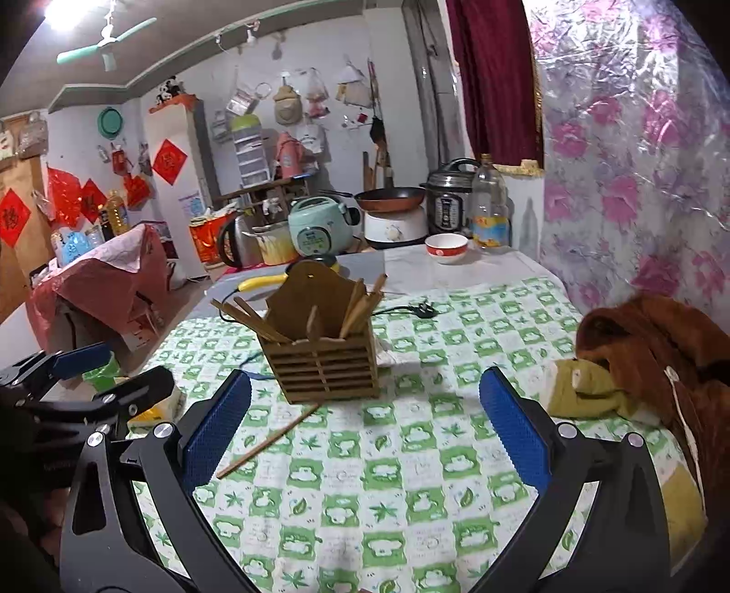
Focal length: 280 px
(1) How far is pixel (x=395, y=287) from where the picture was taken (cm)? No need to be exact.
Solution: Roughly 69 cm.
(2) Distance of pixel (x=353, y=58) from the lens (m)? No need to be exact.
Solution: 1.77 m from the camera.
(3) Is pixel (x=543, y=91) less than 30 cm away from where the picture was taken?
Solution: no
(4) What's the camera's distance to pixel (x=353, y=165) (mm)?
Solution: Approximately 2288 mm.
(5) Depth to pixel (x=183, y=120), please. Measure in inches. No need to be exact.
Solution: About 66 in from the camera.
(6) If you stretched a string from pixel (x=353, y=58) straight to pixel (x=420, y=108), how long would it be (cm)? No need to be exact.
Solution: About 75 cm.
